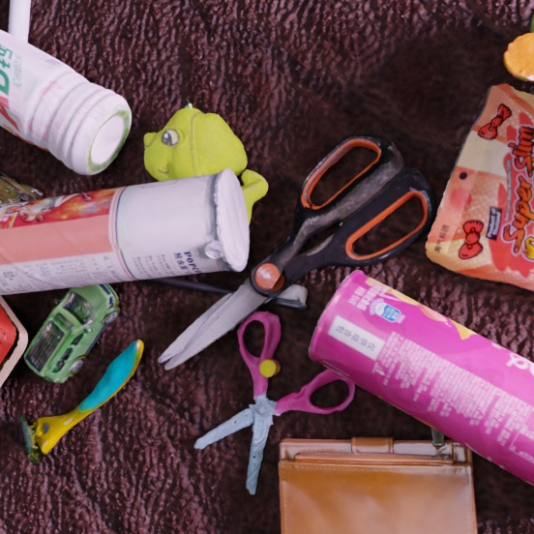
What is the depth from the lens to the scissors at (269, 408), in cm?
63.7
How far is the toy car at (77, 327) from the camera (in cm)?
69.5
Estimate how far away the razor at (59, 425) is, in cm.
68.7
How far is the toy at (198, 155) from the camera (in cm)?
66.3
